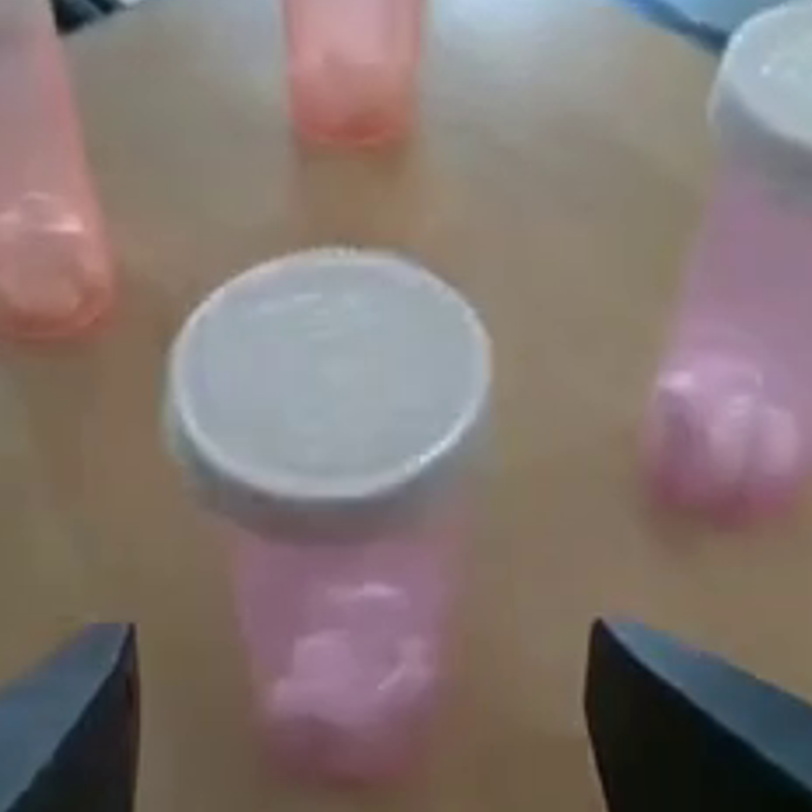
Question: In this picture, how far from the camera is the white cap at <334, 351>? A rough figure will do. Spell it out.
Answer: Nine centimetres

